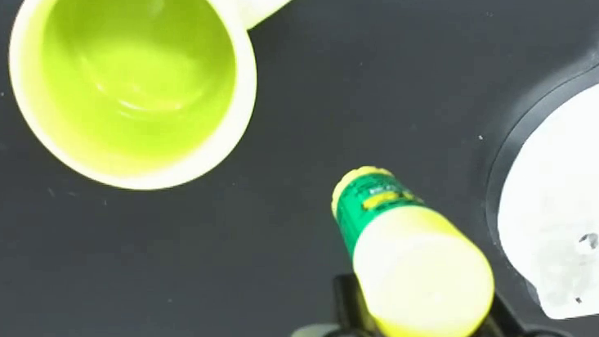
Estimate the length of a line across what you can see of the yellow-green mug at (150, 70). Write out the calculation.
Actual size ≈ 8.6 cm
Opposite edges: (10, 70), (255, 70)
Size in pixels = 255 - 10 = 245 px
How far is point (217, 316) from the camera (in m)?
0.39
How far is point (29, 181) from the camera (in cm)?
32.9
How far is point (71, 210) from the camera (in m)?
0.34
